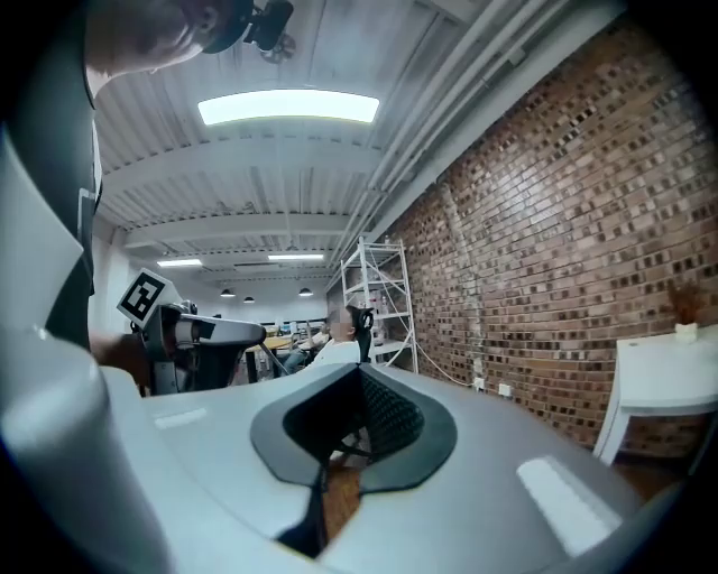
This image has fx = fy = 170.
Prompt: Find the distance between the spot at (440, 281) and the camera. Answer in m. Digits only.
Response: 1.63

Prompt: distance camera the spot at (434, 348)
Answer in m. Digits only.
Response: 1.71

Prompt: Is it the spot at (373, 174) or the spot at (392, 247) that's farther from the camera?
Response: spot at (392, 247)

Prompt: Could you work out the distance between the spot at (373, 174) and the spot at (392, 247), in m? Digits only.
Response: 0.94

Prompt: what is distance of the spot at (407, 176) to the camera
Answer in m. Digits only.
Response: 1.86

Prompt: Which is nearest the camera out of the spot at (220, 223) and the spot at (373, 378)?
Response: spot at (373, 378)

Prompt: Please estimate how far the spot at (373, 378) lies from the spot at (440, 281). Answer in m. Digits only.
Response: 1.74

